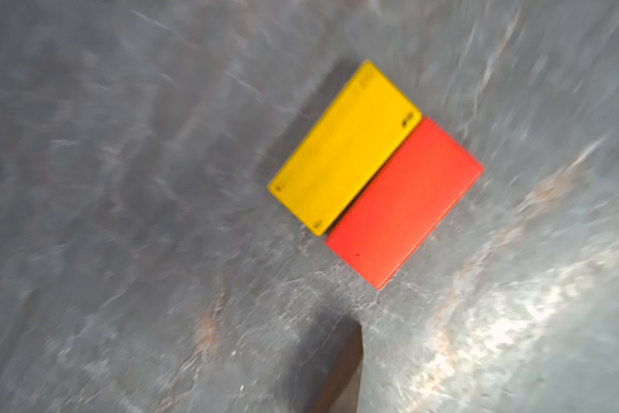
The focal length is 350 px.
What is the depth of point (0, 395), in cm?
20.5
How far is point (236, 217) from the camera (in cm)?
16.4
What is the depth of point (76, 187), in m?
0.172
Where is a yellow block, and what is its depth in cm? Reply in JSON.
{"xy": [367, 122], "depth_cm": 13.5}
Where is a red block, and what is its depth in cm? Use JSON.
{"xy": [430, 172], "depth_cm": 13.5}
